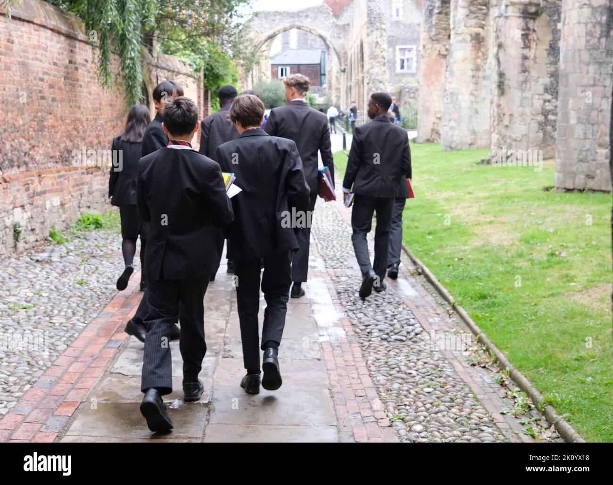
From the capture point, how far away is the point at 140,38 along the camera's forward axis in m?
12.9

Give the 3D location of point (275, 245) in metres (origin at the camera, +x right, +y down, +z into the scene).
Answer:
(-0.20, 0.02, 4.65)

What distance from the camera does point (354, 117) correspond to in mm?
36625

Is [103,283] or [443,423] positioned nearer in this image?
[443,423]

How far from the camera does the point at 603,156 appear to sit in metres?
12.2

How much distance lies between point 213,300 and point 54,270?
231cm

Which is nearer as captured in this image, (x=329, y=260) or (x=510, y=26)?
(x=329, y=260)

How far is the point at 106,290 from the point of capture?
757 centimetres

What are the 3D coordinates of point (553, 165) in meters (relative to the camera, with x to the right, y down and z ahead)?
(5.90, -1.84, 17.41)

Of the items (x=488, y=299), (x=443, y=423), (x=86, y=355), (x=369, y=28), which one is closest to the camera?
(x=443, y=423)

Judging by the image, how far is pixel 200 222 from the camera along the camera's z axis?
425 centimetres

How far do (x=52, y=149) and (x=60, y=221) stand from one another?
3.41 ft

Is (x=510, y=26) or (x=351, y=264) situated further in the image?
(x=510, y=26)

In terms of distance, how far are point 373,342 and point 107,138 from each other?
851 cm

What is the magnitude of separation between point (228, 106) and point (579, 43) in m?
7.36

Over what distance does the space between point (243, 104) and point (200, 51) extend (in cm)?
1532

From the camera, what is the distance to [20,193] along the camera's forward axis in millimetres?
9164

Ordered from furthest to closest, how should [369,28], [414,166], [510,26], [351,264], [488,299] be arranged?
[369,28] > [414,166] > [510,26] > [351,264] > [488,299]

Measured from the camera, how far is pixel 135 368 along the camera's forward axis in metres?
5.22

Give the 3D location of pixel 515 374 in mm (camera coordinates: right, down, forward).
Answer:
(1481, 940, 5168)

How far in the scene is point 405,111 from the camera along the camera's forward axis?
40156 millimetres

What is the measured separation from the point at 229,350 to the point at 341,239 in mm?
5502

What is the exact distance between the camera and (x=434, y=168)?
1912 cm
